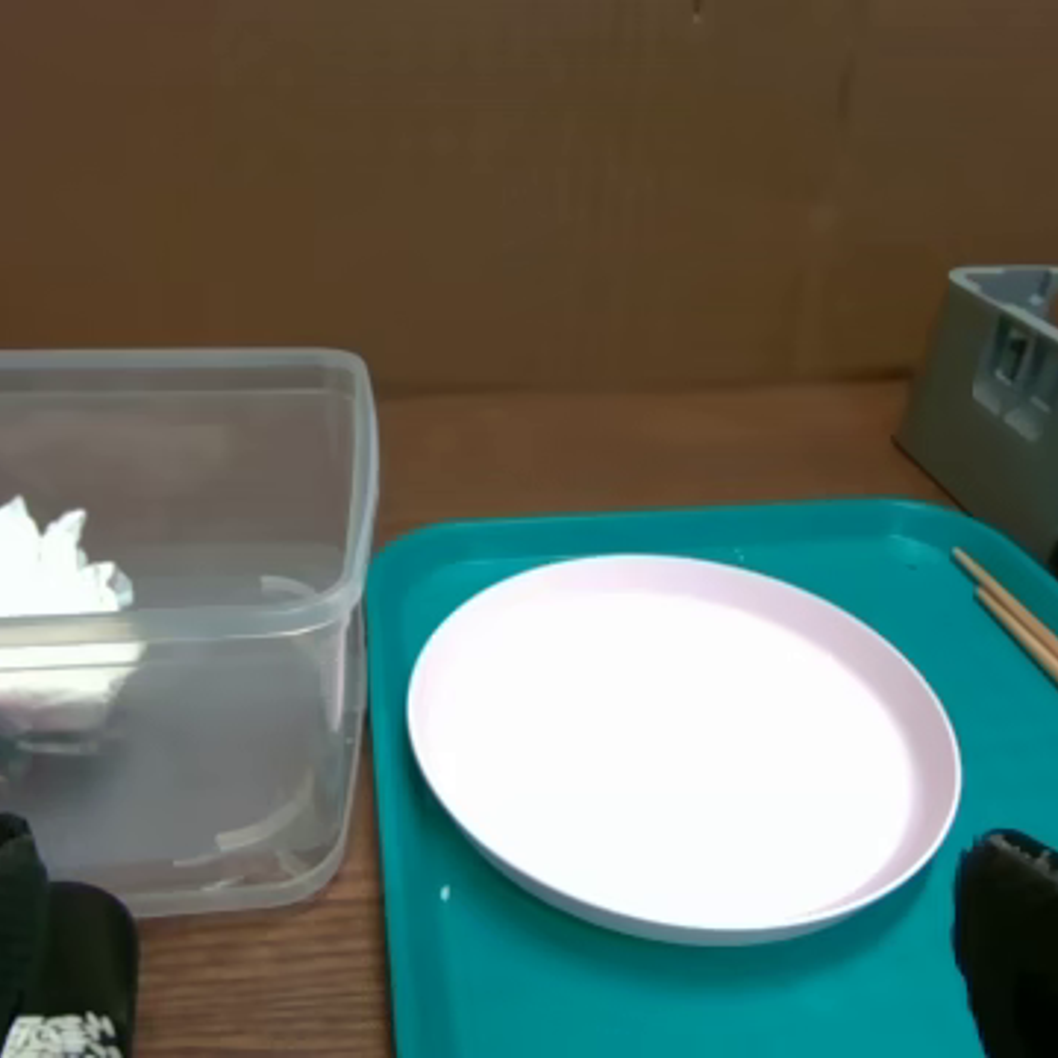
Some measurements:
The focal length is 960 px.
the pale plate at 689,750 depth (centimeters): 33.7
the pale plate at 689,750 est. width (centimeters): 18.1
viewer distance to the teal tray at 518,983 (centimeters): 26.3
